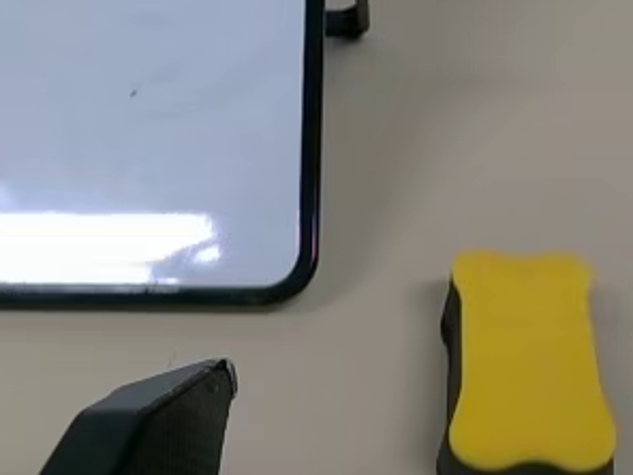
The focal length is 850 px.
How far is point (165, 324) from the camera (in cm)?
21.7
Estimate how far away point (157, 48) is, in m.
0.233
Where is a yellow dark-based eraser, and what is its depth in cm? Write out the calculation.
Location: (529, 441)
Opposite edges: (448, 381), (599, 386)
Apparent size = √((599 - 448)² + (386 - 381)²) = 151 px
Real size ≈ 3.4 cm
Depth = focal length × real size / apparent size = 850 × 3.4 / 151 = 19.1 cm
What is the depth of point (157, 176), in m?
0.226
